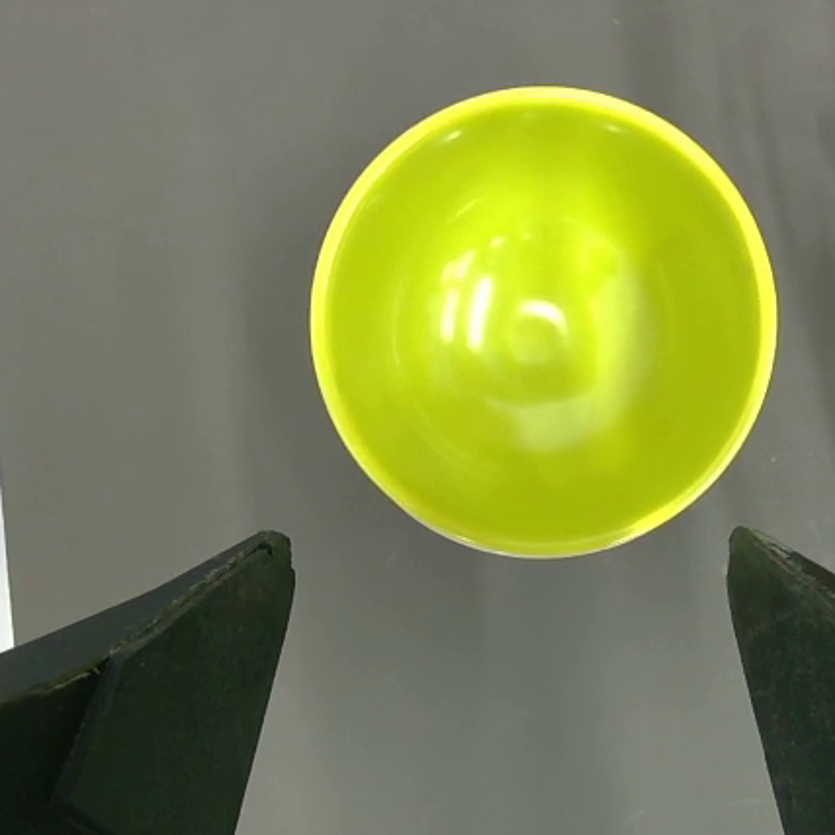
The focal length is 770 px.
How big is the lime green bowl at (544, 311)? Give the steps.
Actual span ≈ 11.0 cm
Edges: (379, 485), (707, 157)
Span in the image = sqrt((707 - 379)^2 + (485 - 157)^2) = 464 px
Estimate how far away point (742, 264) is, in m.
0.181
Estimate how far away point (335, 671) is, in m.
0.260
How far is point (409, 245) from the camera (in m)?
0.204
